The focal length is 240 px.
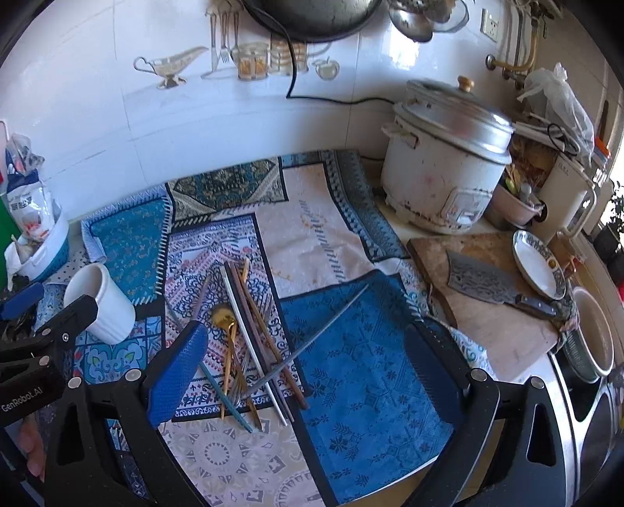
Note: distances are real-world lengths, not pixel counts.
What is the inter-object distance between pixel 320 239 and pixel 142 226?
0.369 m

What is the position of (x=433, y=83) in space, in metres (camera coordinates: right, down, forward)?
(0.229, -0.309, 0.297)

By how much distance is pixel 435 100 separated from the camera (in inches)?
10.95

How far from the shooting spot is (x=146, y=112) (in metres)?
0.306

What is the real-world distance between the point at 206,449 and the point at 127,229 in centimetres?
44.7

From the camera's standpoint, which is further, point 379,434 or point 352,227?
point 352,227

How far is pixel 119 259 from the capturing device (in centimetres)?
36.2

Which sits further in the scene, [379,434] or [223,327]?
[223,327]

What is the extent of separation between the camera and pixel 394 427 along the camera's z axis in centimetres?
22.3

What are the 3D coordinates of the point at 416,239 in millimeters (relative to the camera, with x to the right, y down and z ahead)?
(205, -34, 407)

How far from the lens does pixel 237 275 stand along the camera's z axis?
340 mm

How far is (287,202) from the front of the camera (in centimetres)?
48.0

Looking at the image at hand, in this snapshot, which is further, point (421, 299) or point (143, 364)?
point (421, 299)

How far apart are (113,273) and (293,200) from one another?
1.278 ft

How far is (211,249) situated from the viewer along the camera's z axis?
1.266 feet

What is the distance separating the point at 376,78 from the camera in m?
0.379

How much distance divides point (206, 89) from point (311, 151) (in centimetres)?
25.9

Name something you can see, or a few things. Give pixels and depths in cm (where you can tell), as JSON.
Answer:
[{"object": "cleaver", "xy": [484, 285], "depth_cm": 33.4}, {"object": "wooden board", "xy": [488, 332], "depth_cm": 28.1}, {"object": "grey stick", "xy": [312, 339], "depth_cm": 29.7}, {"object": "cup", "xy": [103, 304], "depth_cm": 21.8}, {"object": "plate", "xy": [534, 265]}]
